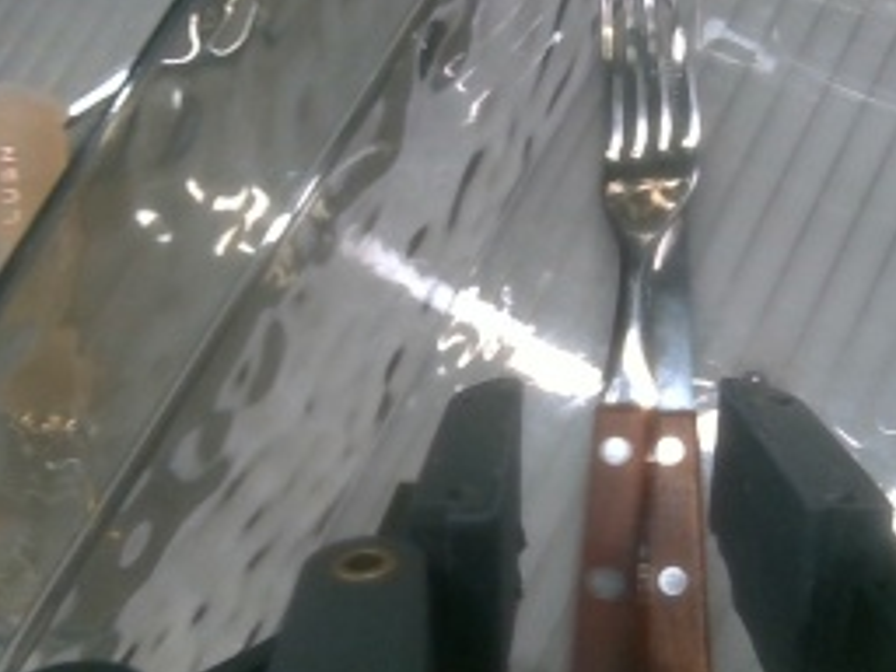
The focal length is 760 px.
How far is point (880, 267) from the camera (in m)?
0.184
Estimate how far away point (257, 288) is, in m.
0.118
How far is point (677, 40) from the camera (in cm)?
20.3
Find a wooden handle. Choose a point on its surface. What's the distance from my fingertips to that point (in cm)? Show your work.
Where the fingertips would meet: pixel (612, 433), depth ≈ 11.2 cm
Wooden handle: pixel (673, 589), depth ≈ 15.1 cm
Forward = object depth − fingertip depth = 15.1 − 11.2 = 3.9 cm
Right of the fingertips ≈ 1.5 cm
Down from the fingertips ≈ 3.3 cm
Straight-line distance = √(forward² + right² + down²) = √(3.9² + 1.5² + 3.3²) = 5.3 cm
